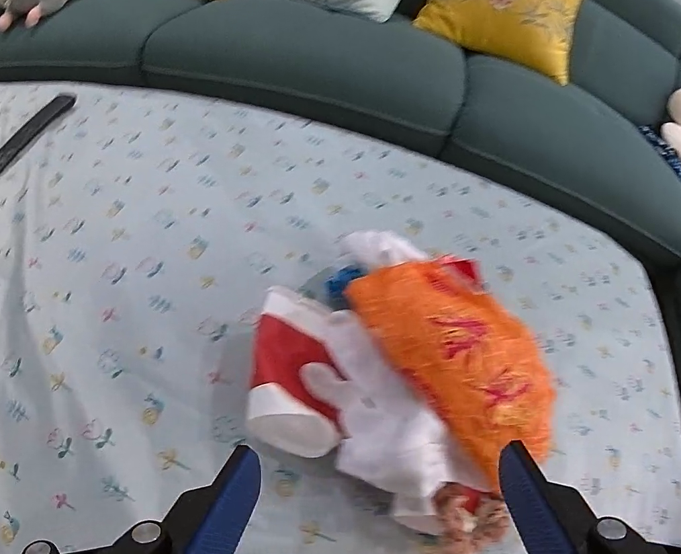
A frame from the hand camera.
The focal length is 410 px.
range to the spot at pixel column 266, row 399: 21.3 cm.
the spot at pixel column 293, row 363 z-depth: 23.6 cm.
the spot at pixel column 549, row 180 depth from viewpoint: 76.8 cm.
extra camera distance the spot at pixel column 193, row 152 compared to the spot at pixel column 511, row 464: 29.7 cm.
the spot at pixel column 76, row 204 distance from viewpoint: 32.8 cm.
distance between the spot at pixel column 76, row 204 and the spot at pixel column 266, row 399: 27.4 cm.
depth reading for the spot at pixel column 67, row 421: 21.7 cm.
